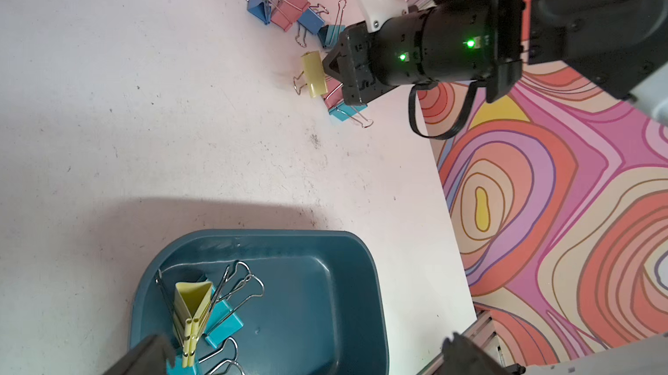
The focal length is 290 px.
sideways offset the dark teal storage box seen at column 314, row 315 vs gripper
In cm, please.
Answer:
Right 1.3 centimeters
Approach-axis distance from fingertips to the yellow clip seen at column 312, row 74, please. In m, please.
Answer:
Approximately 0.338 meters
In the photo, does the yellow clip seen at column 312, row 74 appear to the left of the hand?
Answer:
No
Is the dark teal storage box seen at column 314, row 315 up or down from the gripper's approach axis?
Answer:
Down
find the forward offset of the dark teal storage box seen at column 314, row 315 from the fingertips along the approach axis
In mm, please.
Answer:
Approximately 176 millimeters
